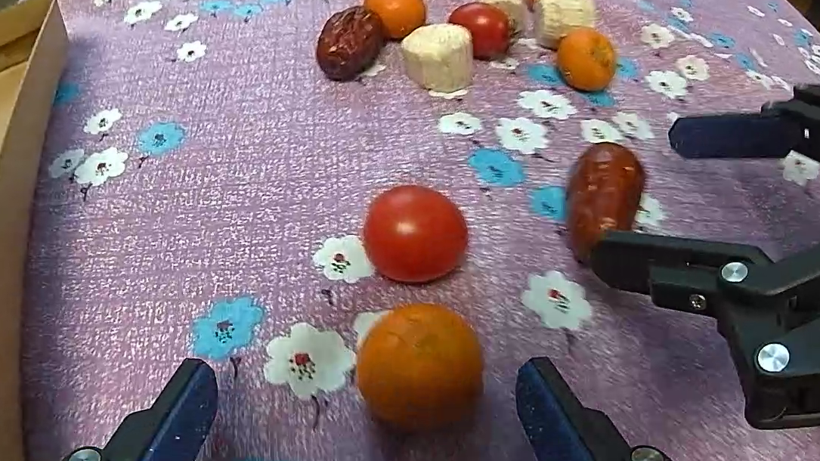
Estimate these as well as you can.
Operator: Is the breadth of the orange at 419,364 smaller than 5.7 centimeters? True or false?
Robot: True.
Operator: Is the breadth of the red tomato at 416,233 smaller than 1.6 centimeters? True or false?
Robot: False.
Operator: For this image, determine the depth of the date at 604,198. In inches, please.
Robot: About 5.6 inches.
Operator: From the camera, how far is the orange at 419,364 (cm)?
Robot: About 10.9 centimeters.
